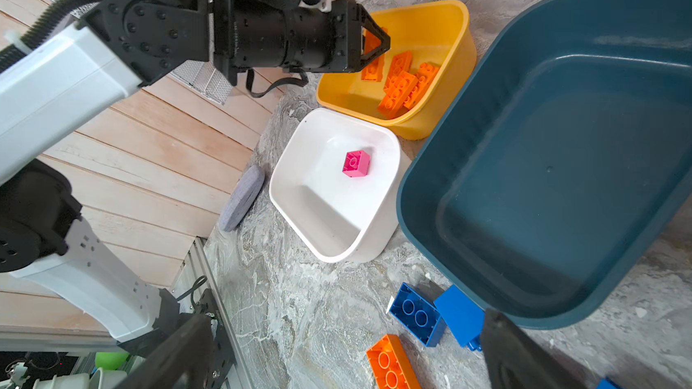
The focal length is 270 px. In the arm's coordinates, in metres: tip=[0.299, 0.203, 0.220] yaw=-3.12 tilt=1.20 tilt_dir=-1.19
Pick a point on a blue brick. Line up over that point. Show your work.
Blue brick: at (412, 308)
Where the gripper would land: (508, 350)
Gap right in the picture ≈ -0.076 m
Gap up in the picture ≈ 0.036 m
Picture right, in the arm's axes = (cos(yaw), sin(yaw)) = (cos(-3.12), sin(-3.12)) = (-1.000, -0.022)
Picture up, in the arm's axes = (-sin(yaw), cos(yaw)) = (0.022, -1.000)
Move = gap right * picture right + gap up * picture up = -0.076 * (-1.000, -0.022) + 0.036 * (0.022, -1.000) = (0.077, -0.034) m
Goal = tip + move = (0.299, 0.203) + (0.077, -0.034) = (0.376, 0.169) m
Distance to move = sqrt(0.077^2 + (-0.034)^2) = 0.084 m
Lined up already (within 0.02 m)? 0.084 >= 0.02, so no
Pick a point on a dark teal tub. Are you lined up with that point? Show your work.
Dark teal tub: at (603, 104)
Where the gripper would land: (508, 350)
Gap right in the picture ≈ 0.133 m
Gap up in the picture ≈ 0.166 m
Picture right, in the arm's axes = (cos(yaw), sin(yaw)) = (cos(-3.12), sin(-3.12)) = (-1.000, -0.022)
Picture up, in the arm's axes = (-sin(yaw), cos(yaw)) = (0.022, -1.000)
Move = gap right * picture right + gap up * picture up = 0.133 * (-1.000, -0.022) + 0.166 * (0.022, -1.000) = (-0.129, -0.169) m
Goal = tip + move = (0.299, 0.203) + (-0.129, -0.169) = (0.170, 0.034) m
Distance to move = sqrt((-0.129)^2 + (-0.169)^2) = 0.213 m
Lined up (within 0.02 m)? 0.213 >= 0.02, so no
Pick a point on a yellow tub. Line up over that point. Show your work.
Yellow tub: at (428, 29)
Where the gripper would land: (508, 350)
Gap right in the picture ≈ 0.022 m, ignoring height (the point only appears left of the landing spot because of the viewpoint)
Gap up in the picture ≈ 0.362 m
Picture right, in the arm's axes = (cos(yaw), sin(yaw)) = (cos(-3.12), sin(-3.12)) = (-1.000, -0.022)
Picture up, in the arm's axes = (-sin(yaw), cos(yaw)) = (0.022, -1.000)
Move = gap right * picture right + gap up * picture up = 0.022 * (-1.000, -0.022) + 0.362 * (0.022, -1.000) = (-0.014, -0.362) m
Goal = tip + move = (0.299, 0.203) + (-0.014, -0.362) = (0.285, -0.159) m
Distance to move = sqrt((-0.014)^2 + (-0.362)^2) = 0.362 m
Lined up already (within 0.02 m)? 0.362 >= 0.02, so no
